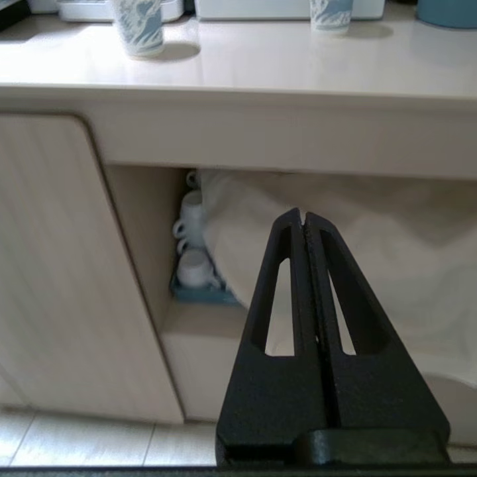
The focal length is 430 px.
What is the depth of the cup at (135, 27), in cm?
52.6
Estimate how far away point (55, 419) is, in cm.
111.3
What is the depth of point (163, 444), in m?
1.064
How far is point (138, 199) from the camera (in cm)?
68.8
